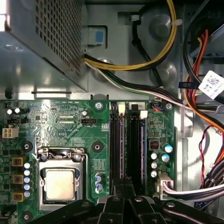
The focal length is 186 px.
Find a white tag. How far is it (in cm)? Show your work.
Position in the image: (213, 85)
Endpoints: (203, 78), (222, 91)
Apparent span = √((222 − 203)² + (91 − 78)²) = 23 px
Actual span ≈ 1.3 cm
Depth = focal length × actual span ÷ apparent span = 186 × 1.3 ÷ 23 = 10.5 cm
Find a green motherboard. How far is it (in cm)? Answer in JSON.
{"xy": [99, 126], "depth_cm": 19.3}
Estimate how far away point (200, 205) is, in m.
0.137
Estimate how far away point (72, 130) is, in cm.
19.4
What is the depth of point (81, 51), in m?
0.170
